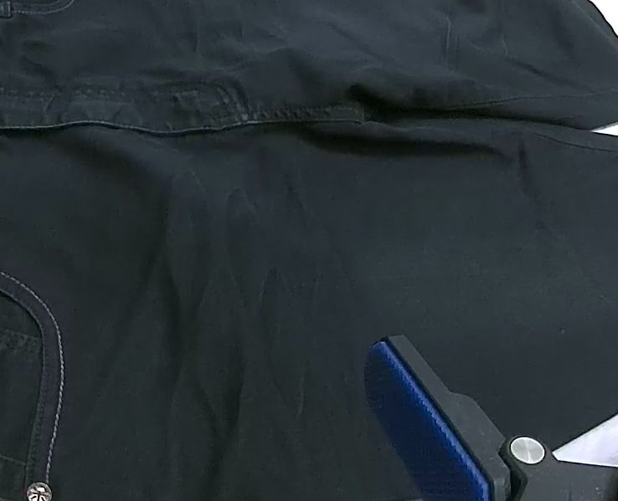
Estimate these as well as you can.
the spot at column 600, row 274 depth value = 348mm.
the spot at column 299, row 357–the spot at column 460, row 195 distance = 160mm.
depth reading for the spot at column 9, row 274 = 235mm.
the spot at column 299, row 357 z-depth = 260mm.
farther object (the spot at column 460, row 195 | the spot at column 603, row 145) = The spot at column 603, row 145.
